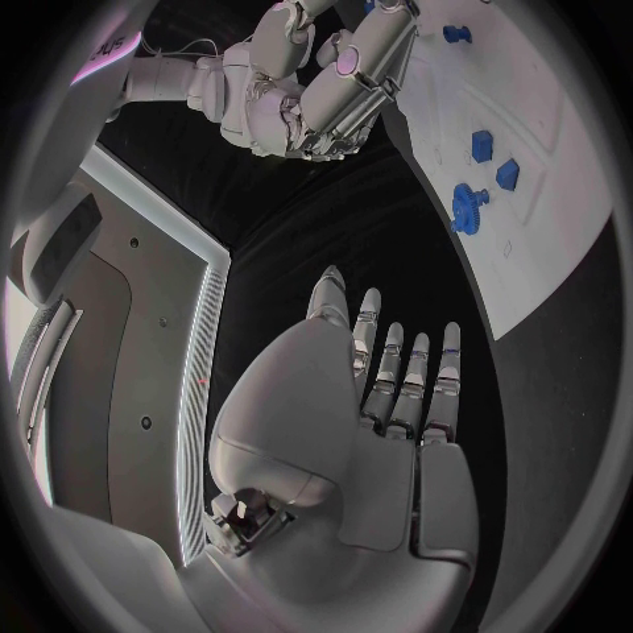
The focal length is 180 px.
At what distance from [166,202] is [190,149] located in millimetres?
545

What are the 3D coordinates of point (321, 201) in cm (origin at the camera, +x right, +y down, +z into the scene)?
(2.4, -55.4, 98.3)

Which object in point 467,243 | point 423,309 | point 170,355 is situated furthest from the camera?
point 170,355

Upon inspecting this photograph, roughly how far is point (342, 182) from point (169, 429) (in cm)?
186.9

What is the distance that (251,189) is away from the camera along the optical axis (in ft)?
3.624

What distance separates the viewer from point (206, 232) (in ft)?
4.674

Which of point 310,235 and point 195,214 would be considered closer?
point 310,235

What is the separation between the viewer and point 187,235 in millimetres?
1274

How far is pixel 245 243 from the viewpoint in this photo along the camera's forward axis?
144.8 cm

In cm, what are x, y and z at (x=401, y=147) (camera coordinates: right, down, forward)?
(22.8, -36.7, 36.6)

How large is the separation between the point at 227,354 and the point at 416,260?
1.314 meters

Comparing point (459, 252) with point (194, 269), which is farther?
point (194, 269)

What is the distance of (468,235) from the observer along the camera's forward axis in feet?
0.647

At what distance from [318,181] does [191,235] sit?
3.835 ft

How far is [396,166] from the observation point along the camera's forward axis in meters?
0.727

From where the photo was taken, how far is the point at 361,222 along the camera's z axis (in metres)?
0.789

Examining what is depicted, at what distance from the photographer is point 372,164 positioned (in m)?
0.814

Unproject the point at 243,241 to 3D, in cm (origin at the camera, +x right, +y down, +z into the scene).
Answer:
(-67.2, -54.5, 149.3)

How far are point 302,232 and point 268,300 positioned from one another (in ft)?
1.277

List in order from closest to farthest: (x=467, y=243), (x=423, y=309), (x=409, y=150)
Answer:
(x=467, y=243) → (x=409, y=150) → (x=423, y=309)

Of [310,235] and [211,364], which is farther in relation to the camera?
[211,364]

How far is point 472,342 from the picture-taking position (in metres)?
0.423

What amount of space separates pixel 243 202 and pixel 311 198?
56.9 centimetres
